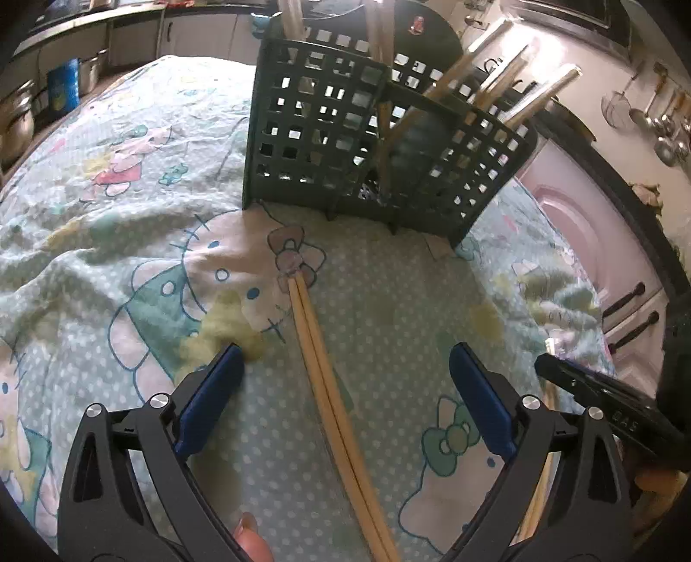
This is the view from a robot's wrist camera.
how far is the dark green perforated utensil basket at pixel (367,151) from the spot at (232,101) in real life
(in metres)
0.228 m
For this image, determine the depth of the dark green perforated utensil basket at pixel (367,151). (in metres)
0.145 m
how far the spot at (470,126) from the spot at (244,440)
(in metres)
0.197 m
Is it more than 0.04 m from the camera to the spot at (244,440)? True or false?
True
